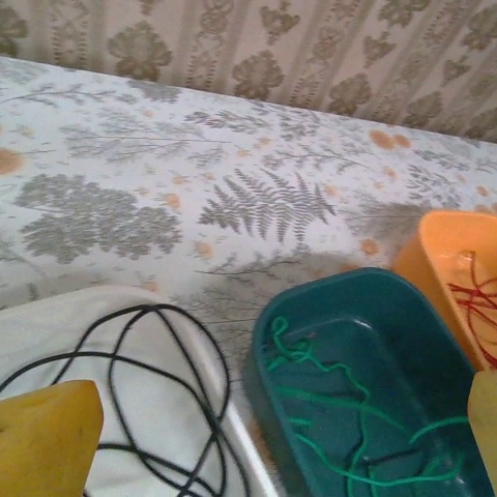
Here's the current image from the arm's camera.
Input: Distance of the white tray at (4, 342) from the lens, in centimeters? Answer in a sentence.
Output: The camera sees the white tray at (4, 342) at a depth of 21.6 centimetres.
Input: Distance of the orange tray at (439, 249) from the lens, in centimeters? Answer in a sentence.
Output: The camera sees the orange tray at (439, 249) at a depth of 44.5 centimetres.
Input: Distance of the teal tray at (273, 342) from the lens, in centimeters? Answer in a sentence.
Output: The camera sees the teal tray at (273, 342) at a depth of 31.4 centimetres.
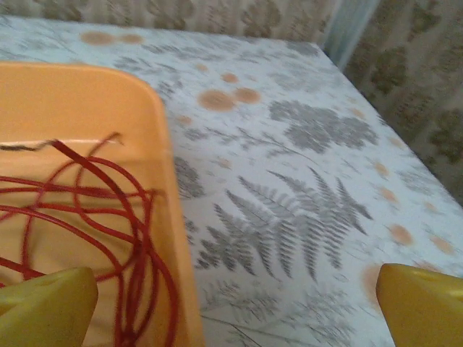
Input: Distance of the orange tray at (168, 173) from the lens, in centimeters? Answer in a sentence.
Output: The camera sees the orange tray at (168, 173) at a depth of 14.5 centimetres.
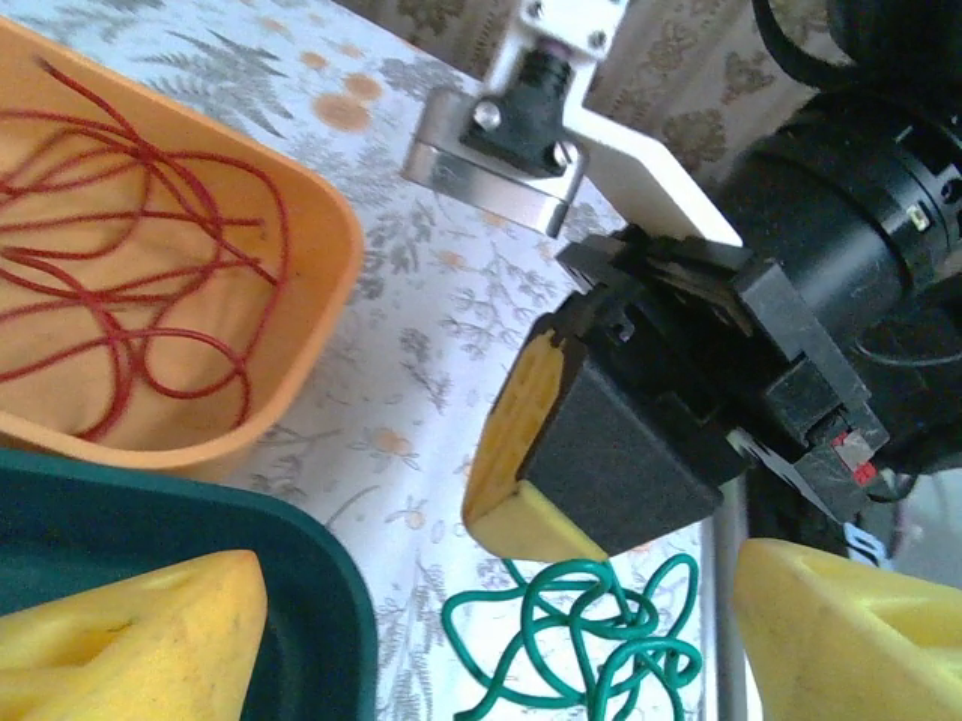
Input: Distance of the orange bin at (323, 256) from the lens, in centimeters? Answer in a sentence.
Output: The camera sees the orange bin at a depth of 28.5 centimetres.
